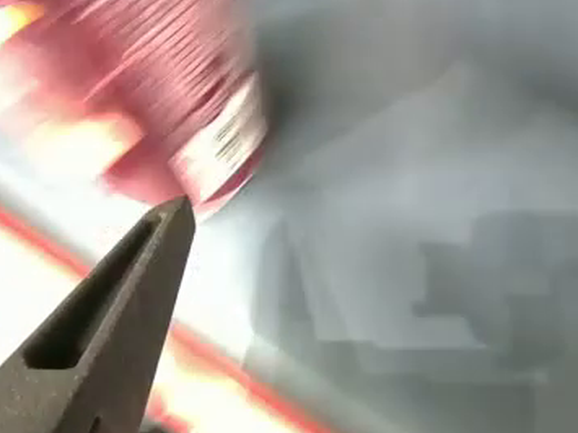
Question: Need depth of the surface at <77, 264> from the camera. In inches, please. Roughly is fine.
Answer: 7 inches

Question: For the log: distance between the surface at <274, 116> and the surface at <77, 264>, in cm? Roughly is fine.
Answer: 8 centimeters

